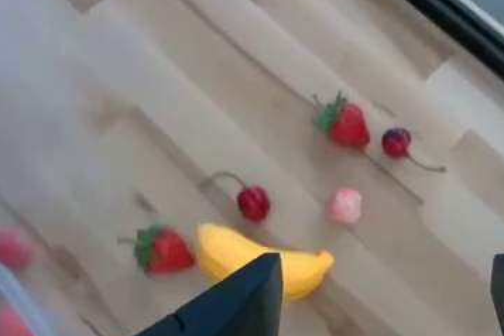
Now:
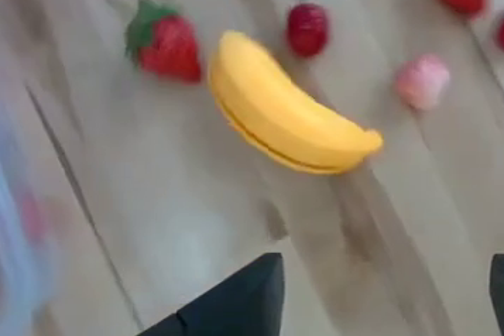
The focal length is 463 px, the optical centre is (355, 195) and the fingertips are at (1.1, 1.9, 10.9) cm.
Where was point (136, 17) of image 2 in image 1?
[137, 243]
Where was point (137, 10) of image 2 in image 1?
[137, 238]
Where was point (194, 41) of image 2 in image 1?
[181, 242]
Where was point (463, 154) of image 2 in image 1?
[394, 242]
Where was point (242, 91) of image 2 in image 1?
[220, 261]
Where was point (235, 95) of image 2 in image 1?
[217, 266]
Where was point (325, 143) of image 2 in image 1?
[294, 276]
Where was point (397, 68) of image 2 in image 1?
[324, 202]
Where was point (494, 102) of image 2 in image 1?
[401, 196]
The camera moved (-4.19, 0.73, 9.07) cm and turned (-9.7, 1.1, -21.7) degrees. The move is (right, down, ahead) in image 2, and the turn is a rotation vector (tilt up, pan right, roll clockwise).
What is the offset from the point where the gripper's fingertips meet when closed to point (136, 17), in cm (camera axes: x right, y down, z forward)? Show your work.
Match in image 1: (137, 243)
Lens distortion: small
With the camera's turn undone = (137, 243) rotated by (9.7, -1.1, 21.7) degrees = (136, 79)
Disparity in y = 79 - 17 = 62 px
Pixels from centre = 79 - 195 = -116 px
Depth = (focal length · move down - pixels from centre · move ahead) / disparity = (463 · 0.73 - (-116) · 9.07) / 62 = (337.99 - (-1052.12)) / 62 = 1390.11 / 62 = 22.4 cm
Right of the camera = (x - centre x) · depth / focal length = (136 - 355) · 22.4 / 463 = -10.6 cm
Down from the camera = (y - centre y) · depth / focal length = (17 - 195) · 22.4 / 463 = -8.6 cm
Offset = (right, down, depth) - fingertips = (-10.6, -8.6, 22.4) - (1.1, 1.9, 10.9) = (-11.7, -10.5, 11.5) cm
Between the fingers? no
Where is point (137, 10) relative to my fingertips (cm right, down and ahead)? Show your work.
Match in image 1: (137, 238)
Lens distortion: small
With the camera's turn undone = (137, 238) rotated by (9.7, -1.1, 21.7) degrees = (138, 74)
Disparity in y = 74 - 10 = 64 px
Pixels from centre = 74 - 195 = -121 px
Depth = (focal length · move down - pixels from centre · move ahead) / disparity = (463 · 0.73 - (-121) · 9.07) / 64 = (337.99 - (-1097.47)) / 64 = 1435.46 / 64 = 22.4 cm
Right of the camera ≈ -10.7 cm
Down from the camera ≈ -9.1 cm
Offset = (right, down, depth) - fingertips = (-10.7, -9.1, 22.4) - (1.1, 1.9, 10.9) = (-11.8, -11.0, 11.5) cm
Between the fingers? no
